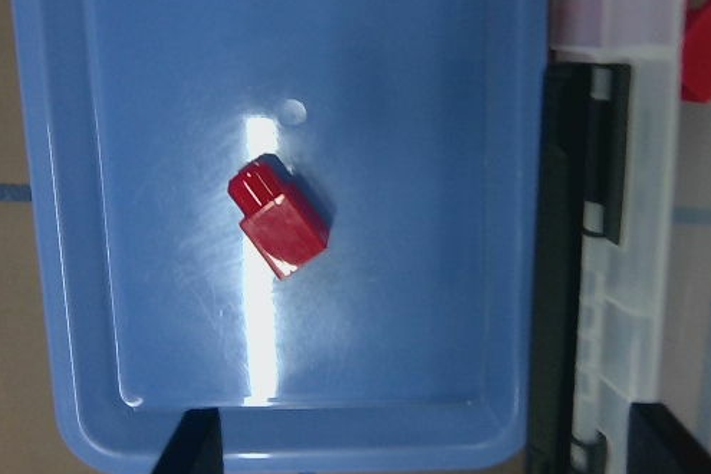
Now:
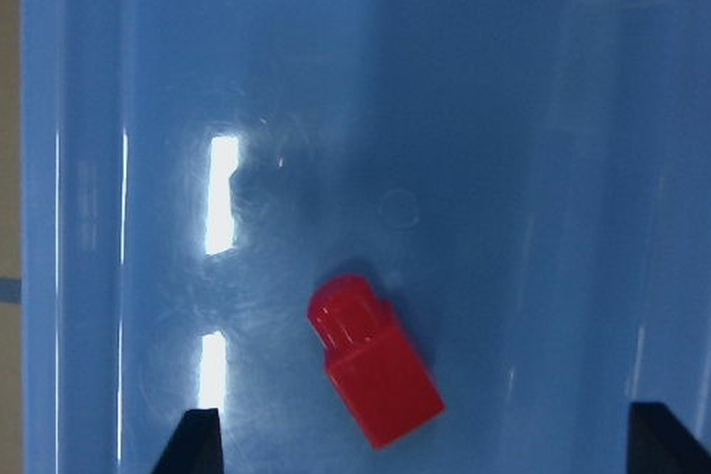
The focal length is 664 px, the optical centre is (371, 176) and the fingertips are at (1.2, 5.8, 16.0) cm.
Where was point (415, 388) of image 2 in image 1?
[306, 234]
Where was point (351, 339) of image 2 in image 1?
[260, 203]
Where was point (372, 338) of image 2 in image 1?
[271, 200]
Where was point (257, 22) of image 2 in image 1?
out of view
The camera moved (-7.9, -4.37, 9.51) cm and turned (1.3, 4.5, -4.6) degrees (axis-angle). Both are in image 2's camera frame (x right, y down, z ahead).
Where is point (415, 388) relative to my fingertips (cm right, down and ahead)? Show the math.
In image 1: (306, 234)
Lens distortion: small
Corrected for the turn = (306, 234) rotated by (-1.3, -4.5, 4.6) degrees = (248, 242)
Disparity in x = 248 − 415 = -167 px
Pixels from centre = 248 − 371 = -123 px
Depth = (focal length × move right − pixels from centre × move ahead) ÷ disparity = (664 × (-7.9) − (-123) × 9.51) ÷ (-167) = (-5245.6 − (-1169.73)) ÷ (-167) = -4075.87 ÷ (-167) = 24.4 cm
Right of the camera = (x − centre x) × depth ÷ focal length = (415 − 371) × 24.4 ÷ 664 = 1.6 cm
Down from the camera = (y − centre y) × depth ÷ focal length = (388 − 176) × 24.4 ÷ 664 = 7.8 cm
Offset = (right, down, depth) − fingertips = (1.6, 7.8, 24.4) − (1.2, 5.8, 16.0) = (0.4, 2.0, 8.4) cm
If I closed now, would that point be between the fingertips? no
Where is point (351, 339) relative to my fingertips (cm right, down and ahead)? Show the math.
In image 1: (260, 203)
Lens distortion: small
Corrected for the turn = (260, 203) rotated by (-1.3, -4.5, 4.6) degrees = (203, 207)
Disparity in x = 203 − 351 = -148 px
Pixels from centre = 203 − 371 = -168 px
Depth = (focal length × move right − pixels from centre × move ahead) ÷ disparity = (664 × (-7.9) − (-168) × 9.51) ÷ (-148) = (-5245.6 − (-1597.68)) ÷ (-148) = -3647.92 ÷ (-148) = 24.6 cm
Right of the camera = (x − centre x) × depth ÷ focal length = (351 − 371) × 24.6 ÷ 664 = -0.7 cm
Down from the camera = (y − centre y) × depth ÷ focal length = (339 − 176) × 24.6 ÷ 664 = 6.0 cm
Offset = (right, down, depth) − fingertips = (-0.7, 6.0, 24.6) − (1.2, 5.8, 16.0) = (-1.9, 0.2, 8.6) cm
If I closed now, would that point be between the fingertips? no
